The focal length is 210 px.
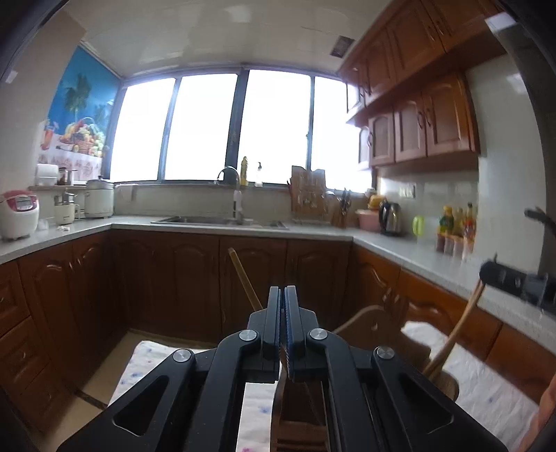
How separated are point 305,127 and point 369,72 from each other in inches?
28.04

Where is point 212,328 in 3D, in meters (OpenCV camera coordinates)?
(-0.342, 0.488, 1.041)

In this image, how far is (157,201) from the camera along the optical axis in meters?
1.47

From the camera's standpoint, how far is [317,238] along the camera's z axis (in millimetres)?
996

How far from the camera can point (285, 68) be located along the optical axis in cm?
145.7

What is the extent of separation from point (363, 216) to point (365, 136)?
71.2cm

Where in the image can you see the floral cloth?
[487,386]

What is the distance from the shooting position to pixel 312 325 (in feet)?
0.28

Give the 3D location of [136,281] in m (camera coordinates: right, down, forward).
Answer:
(-0.787, 0.251, 1.010)

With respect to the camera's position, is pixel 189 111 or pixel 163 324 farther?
pixel 189 111

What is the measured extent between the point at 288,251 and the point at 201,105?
4.843 ft

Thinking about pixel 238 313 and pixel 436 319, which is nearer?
pixel 436 319

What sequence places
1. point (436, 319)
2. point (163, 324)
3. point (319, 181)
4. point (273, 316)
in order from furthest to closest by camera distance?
1. point (319, 181)
2. point (163, 324)
3. point (436, 319)
4. point (273, 316)

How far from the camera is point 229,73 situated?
1489 millimetres

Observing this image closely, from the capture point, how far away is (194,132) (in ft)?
5.09

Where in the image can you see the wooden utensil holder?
[379, 320]

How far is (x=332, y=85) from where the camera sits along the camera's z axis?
1.53 meters

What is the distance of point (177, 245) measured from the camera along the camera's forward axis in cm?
99.5

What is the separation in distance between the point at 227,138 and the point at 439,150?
1.46 m
